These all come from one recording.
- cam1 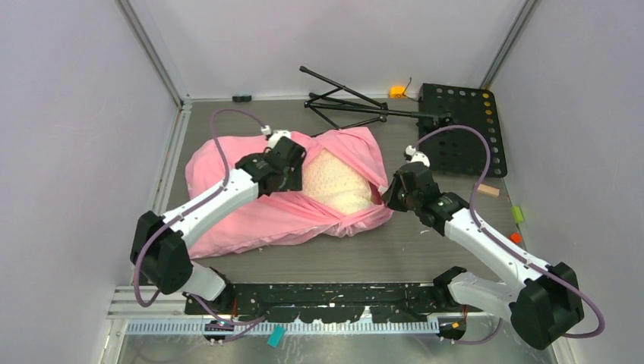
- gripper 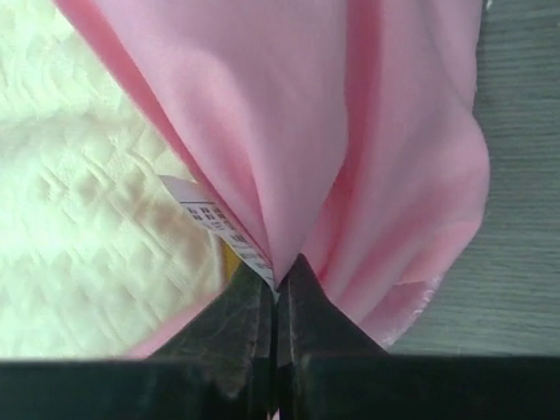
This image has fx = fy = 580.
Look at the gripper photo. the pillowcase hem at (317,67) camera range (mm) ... 155
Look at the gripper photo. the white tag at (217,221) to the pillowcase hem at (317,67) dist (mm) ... 52
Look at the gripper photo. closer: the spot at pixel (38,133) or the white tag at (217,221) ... white tag at (217,221)
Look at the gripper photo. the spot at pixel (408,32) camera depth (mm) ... 180
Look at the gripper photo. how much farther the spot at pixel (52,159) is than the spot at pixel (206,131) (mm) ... 67
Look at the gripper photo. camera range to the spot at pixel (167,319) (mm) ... 192
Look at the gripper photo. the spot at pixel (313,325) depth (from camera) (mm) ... 93
